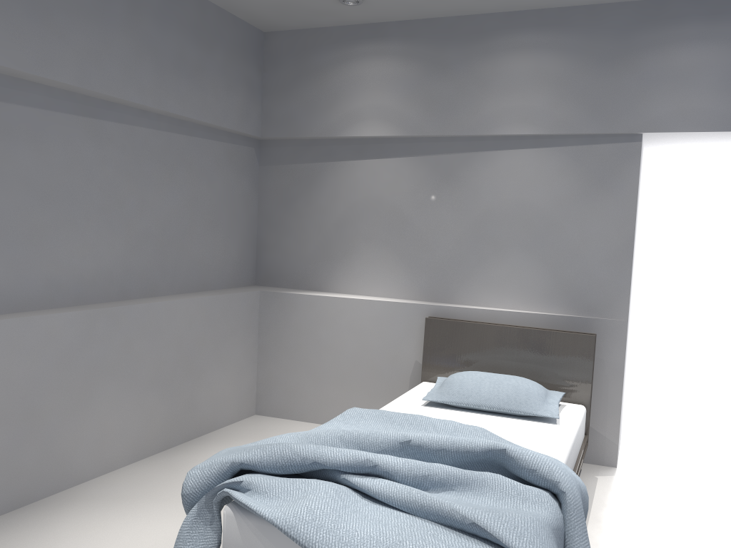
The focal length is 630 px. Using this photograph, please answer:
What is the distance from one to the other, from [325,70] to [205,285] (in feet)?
5.58

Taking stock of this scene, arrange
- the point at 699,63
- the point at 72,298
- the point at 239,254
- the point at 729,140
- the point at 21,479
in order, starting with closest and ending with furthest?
the point at 21,479 < the point at 72,298 < the point at 699,63 < the point at 729,140 < the point at 239,254

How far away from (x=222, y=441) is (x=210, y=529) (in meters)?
1.82

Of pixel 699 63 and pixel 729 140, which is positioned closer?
pixel 699 63

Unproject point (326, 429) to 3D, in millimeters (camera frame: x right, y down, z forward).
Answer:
(-162, 649, 2635)

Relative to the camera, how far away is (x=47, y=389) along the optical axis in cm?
304

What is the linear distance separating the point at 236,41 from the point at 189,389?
2318 mm

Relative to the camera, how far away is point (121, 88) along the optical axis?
3343 millimetres

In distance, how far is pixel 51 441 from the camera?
3.08 metres

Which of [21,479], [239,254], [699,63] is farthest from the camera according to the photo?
[239,254]

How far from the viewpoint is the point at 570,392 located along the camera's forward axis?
145 inches

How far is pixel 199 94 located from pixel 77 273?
1.36 metres

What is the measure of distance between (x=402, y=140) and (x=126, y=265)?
6.40 ft

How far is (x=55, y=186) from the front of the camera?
316 centimetres

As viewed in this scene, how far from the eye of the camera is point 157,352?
3662mm

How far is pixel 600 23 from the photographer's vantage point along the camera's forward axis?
146 inches

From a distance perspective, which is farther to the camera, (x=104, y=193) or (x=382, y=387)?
(x=382, y=387)

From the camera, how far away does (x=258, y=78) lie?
4.54 m

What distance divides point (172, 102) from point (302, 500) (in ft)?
8.50

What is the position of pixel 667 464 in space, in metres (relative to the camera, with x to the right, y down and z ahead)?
(1.87, 1.18, 3.93)

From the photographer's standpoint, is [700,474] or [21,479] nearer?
[21,479]

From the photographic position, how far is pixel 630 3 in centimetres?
364

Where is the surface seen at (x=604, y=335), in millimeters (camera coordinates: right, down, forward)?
(1437, 372, 3811)
